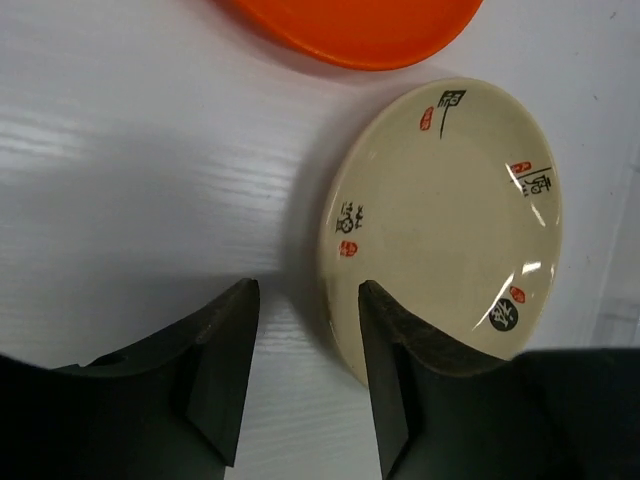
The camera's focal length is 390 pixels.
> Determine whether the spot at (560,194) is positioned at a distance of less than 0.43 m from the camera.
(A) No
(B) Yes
B
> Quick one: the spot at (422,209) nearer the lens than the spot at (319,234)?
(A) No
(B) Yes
A
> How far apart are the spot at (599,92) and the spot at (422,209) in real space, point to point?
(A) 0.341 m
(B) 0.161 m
B
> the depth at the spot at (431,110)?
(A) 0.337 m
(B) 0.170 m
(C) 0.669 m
B
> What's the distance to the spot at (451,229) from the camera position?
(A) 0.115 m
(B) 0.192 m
B
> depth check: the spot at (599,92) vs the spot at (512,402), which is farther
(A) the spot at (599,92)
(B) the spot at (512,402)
A
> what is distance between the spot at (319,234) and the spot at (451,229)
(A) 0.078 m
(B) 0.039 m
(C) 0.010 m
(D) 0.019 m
A
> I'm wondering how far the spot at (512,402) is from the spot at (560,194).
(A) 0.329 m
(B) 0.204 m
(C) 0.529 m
B
